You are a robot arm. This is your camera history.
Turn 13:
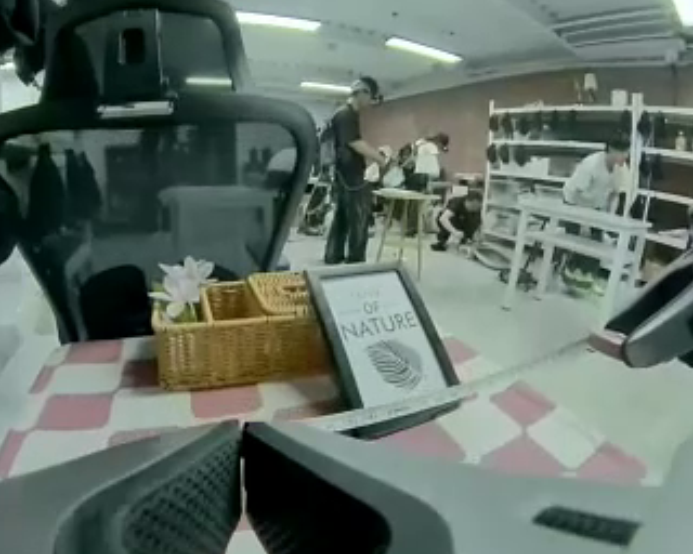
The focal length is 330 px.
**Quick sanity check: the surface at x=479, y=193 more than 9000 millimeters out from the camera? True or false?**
False.

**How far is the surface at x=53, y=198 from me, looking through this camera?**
316 millimeters.

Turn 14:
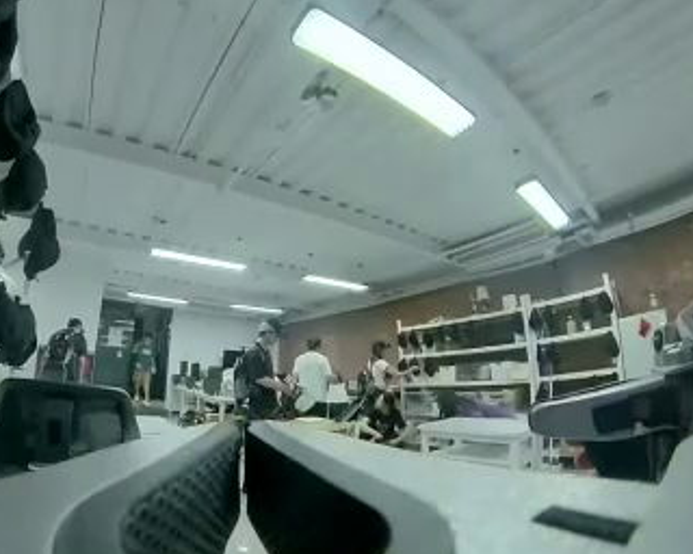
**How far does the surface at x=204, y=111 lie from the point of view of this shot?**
1931 millimeters.

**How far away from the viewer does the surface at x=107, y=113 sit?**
1716 millimeters.

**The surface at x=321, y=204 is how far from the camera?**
3267 millimeters.

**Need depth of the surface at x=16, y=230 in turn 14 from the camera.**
999 millimeters.

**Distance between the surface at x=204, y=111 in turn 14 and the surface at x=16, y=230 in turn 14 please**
1451 millimeters.

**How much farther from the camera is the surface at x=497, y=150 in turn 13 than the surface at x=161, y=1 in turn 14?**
3307 millimeters.

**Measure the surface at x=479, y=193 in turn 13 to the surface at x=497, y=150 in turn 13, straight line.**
634 millimeters.

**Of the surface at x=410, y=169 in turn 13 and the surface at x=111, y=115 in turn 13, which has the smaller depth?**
The surface at x=111, y=115 in turn 13.

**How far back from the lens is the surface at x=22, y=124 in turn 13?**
255 millimeters.

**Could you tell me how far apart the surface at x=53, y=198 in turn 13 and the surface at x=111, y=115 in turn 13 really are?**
155 millimeters.

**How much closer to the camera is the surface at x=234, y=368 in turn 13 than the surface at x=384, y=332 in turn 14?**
4908 millimeters.

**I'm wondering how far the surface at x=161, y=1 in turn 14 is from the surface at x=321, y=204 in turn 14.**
2311 millimeters.

